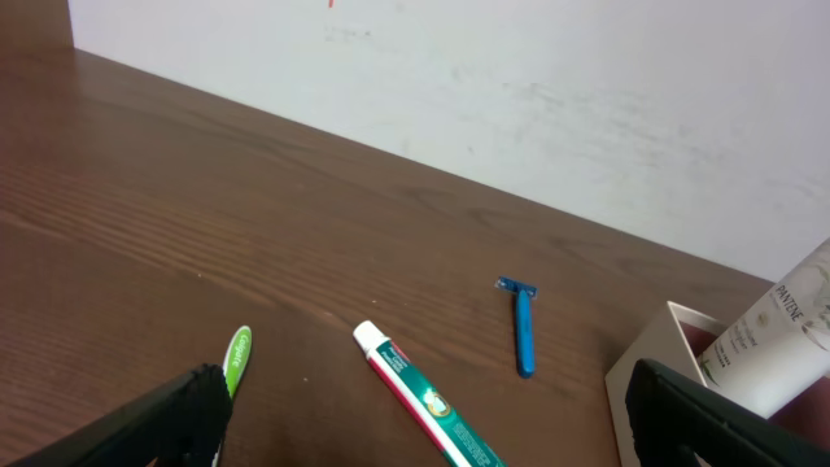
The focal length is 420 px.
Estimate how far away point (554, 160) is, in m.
0.587
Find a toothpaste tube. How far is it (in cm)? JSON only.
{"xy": [413, 387], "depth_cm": 27.0}
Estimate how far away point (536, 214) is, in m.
0.586
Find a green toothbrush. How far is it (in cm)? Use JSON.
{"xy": [237, 354], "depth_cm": 26.1}
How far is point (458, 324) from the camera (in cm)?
35.8
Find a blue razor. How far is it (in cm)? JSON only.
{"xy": [525, 291], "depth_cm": 40.3}
